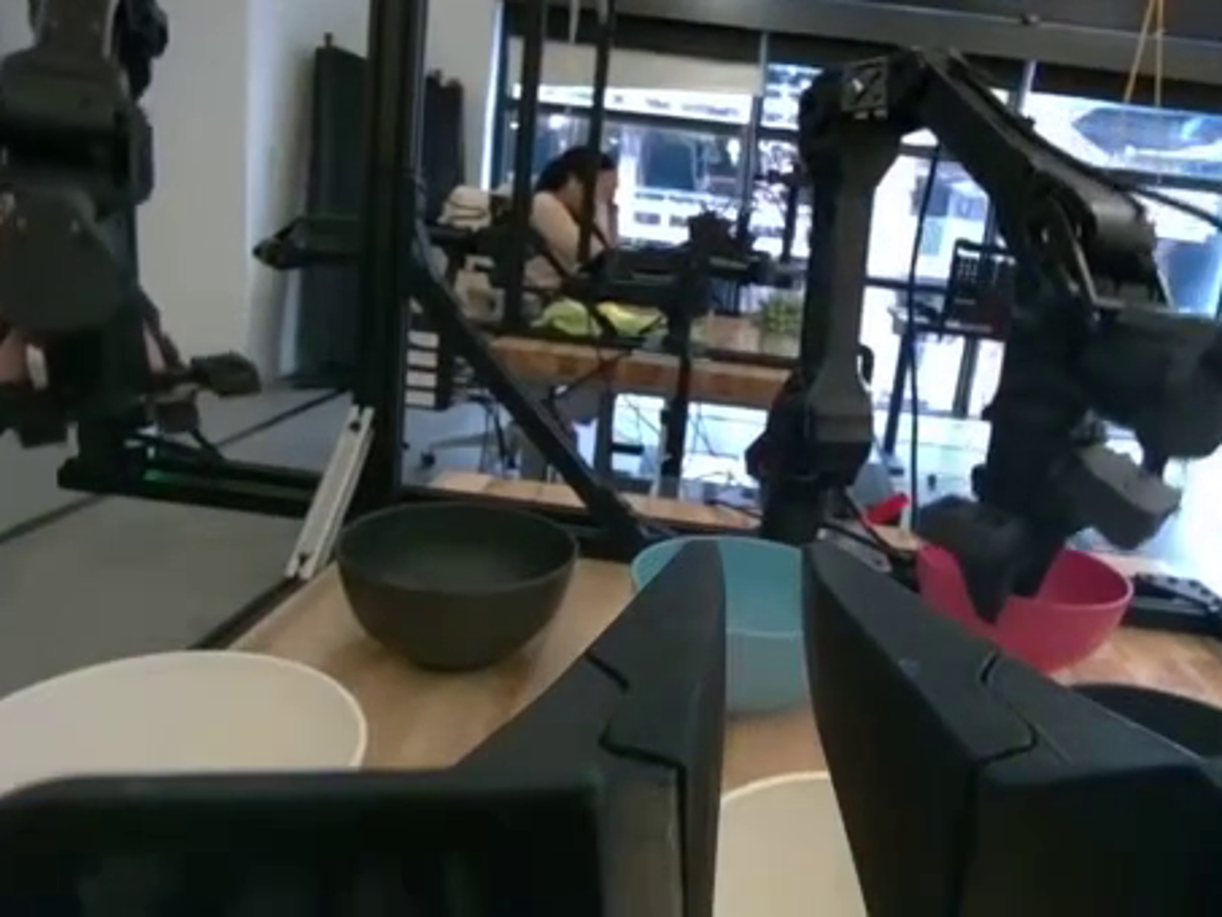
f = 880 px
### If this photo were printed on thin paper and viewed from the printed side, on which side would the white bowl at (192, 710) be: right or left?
left

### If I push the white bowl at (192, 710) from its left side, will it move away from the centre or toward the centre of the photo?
toward the centre

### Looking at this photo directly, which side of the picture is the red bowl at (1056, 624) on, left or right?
right

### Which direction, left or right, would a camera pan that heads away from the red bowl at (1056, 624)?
left

